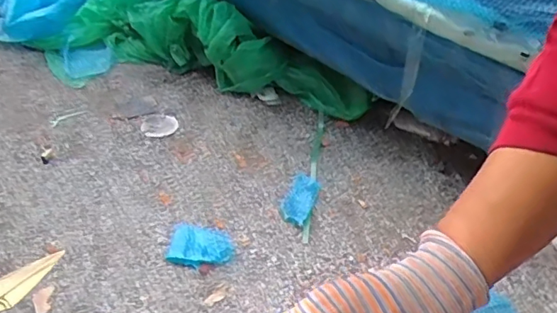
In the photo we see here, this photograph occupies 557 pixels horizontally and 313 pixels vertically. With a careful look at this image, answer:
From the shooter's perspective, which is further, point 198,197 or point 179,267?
point 198,197

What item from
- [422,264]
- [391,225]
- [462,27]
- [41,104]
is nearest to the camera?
[422,264]

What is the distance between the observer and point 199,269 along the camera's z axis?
129.0cm

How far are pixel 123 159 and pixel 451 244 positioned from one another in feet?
4.47

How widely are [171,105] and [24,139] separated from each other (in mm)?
472

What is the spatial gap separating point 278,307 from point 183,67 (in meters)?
0.97

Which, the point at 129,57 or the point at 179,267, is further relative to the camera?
the point at 129,57

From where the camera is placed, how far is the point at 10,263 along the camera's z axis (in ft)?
4.13

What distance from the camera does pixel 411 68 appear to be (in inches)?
52.66

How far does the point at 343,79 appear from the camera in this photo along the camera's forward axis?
1.78 m

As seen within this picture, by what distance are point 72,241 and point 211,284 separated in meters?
0.37

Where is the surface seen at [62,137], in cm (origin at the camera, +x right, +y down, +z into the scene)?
(-65.0, -5.8, 159.0)

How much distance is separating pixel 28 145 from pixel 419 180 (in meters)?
1.14

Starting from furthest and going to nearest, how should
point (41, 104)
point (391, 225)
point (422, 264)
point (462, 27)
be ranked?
point (41, 104) → point (391, 225) → point (462, 27) → point (422, 264)

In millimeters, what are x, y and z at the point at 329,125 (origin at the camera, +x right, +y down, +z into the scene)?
(166, -101, 1741)

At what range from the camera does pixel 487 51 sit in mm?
1247

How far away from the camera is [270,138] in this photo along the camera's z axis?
169.1 centimetres

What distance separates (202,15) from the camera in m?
1.78

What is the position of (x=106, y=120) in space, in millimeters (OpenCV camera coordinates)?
(-544, -113, 1677)

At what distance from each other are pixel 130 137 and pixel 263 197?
0.48 meters

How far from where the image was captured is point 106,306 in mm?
1204

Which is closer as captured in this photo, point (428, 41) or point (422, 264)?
point (422, 264)

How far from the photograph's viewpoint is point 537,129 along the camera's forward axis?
1.088ft
